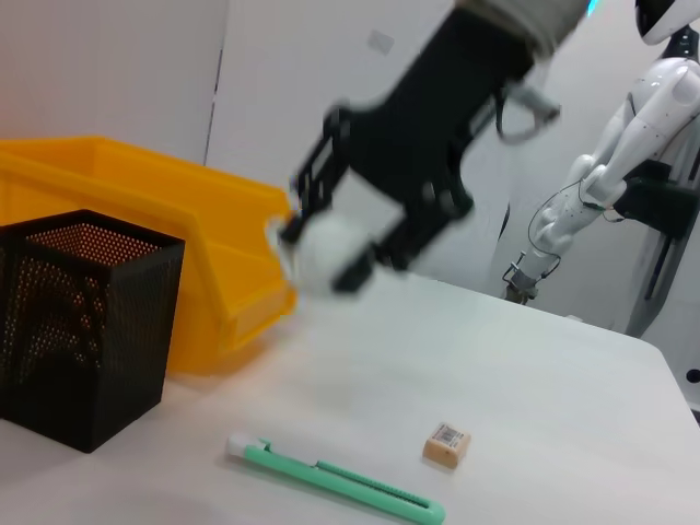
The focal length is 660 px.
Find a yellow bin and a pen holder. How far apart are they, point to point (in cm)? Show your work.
Yellow bin: at (164, 213), depth ≈ 42.2 cm
Pen holder: at (81, 329), depth ≈ 34.1 cm
Difference across the image ≈ 6.9 cm
Depth difference = 42.2 - 34.1 = 8.1 cm
Distance = √(difference across the image² + depth difference²) = √(6.9² + 8.1²) = 10.6 cm
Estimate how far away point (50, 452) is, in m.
0.36
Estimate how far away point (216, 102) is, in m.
0.88
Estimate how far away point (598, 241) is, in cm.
253.5
